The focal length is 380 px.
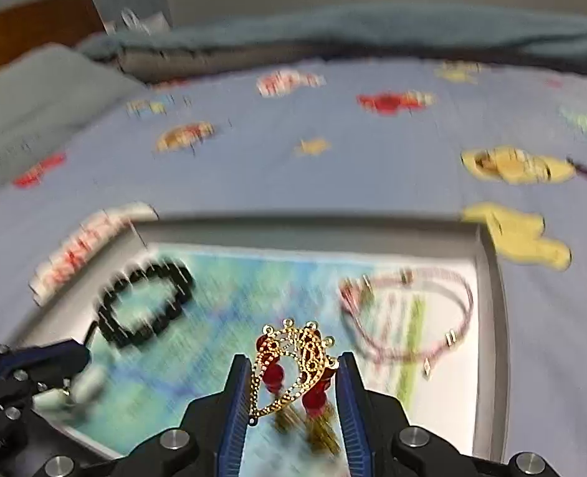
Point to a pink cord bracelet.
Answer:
[407,320]

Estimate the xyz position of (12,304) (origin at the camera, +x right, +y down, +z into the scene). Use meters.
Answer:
(-0.278, 0.058, 0.301)

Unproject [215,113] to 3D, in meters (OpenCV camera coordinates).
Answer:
(-0.143, -0.233, 0.676)

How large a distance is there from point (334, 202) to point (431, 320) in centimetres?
16.5

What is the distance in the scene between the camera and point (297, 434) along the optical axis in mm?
167

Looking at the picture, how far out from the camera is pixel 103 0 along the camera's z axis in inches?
58.89

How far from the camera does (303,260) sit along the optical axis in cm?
27.4

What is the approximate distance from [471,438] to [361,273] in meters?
0.132

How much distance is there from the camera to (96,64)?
1.027m

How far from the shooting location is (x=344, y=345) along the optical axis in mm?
207

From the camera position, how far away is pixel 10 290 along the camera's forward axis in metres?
0.320

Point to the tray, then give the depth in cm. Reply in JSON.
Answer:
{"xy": [495, 314], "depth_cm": 16.9}

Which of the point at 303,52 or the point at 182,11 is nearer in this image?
the point at 303,52

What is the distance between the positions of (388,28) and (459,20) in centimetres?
19.1

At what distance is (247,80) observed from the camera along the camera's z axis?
85.9cm

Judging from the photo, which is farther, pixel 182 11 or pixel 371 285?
pixel 182 11

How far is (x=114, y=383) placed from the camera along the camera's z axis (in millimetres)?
212

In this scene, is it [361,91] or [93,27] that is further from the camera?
[93,27]

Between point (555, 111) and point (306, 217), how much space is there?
1.638 ft

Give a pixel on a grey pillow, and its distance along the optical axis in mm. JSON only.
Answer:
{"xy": [15, 121], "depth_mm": 718}
